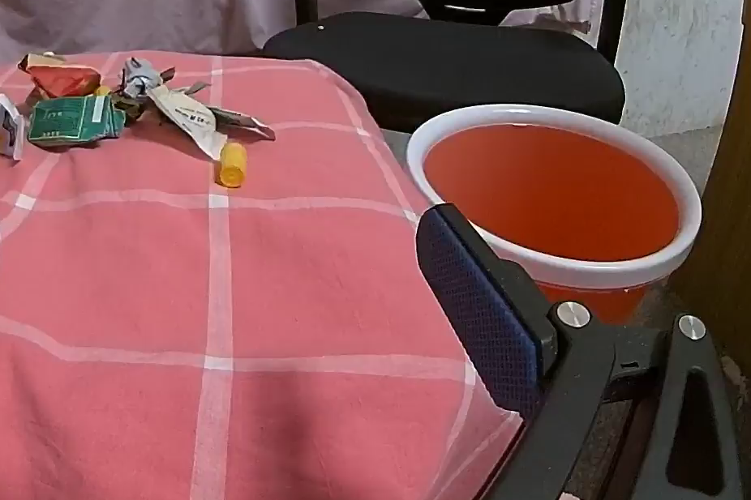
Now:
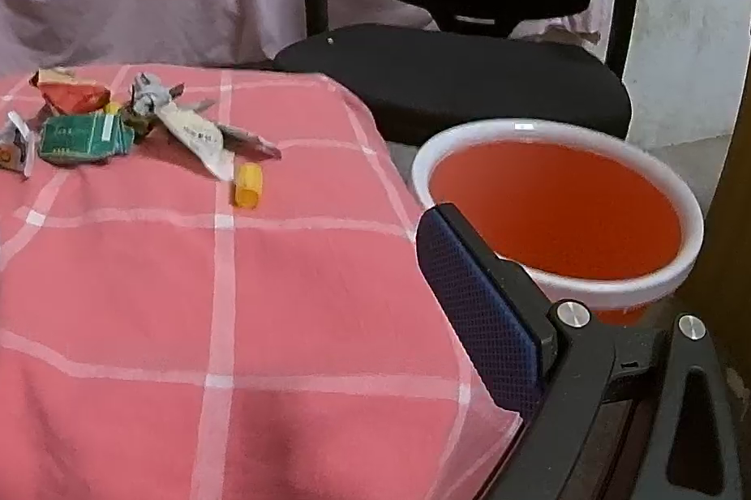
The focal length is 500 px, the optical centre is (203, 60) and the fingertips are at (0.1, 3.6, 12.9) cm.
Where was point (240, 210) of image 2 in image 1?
[232, 190]
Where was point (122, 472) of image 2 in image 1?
[116, 461]
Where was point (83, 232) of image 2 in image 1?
[74, 214]
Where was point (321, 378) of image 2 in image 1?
[323, 359]
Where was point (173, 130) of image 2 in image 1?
[165, 111]
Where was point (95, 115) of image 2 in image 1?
[85, 98]
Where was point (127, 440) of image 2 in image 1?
[122, 426]
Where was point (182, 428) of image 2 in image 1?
[177, 415]
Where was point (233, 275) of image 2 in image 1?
[229, 255]
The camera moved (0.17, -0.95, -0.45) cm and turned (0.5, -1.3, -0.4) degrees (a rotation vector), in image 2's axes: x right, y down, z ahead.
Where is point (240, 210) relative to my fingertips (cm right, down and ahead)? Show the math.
Match in image 1: (232, 190)
Lens distortion: too large to triangulate
Depth ≈ 25.8 cm
Right of the camera ≈ 2.0 cm
Down from the camera ≈ 8.0 cm
Offset = (right, down, depth) - fingertips = (2.0, 8.0, 25.8) - (0.1, 3.6, 12.9) = (1.9, 4.4, 12.9) cm
Between the fingers? no
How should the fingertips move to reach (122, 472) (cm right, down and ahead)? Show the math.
Match in image 1: (116, 461)
Lens distortion: too large to triangulate
Depth ≈ 11.1 cm
Right of the camera ≈ -2.4 cm
Down from the camera ≈ 12.4 cm
Offset = (right, down, depth) - fingertips = (-2.4, 12.4, 11.1) - (0.1, 3.6, 12.9) = (-2.5, 8.8, -1.8) cm
Between the fingers? no
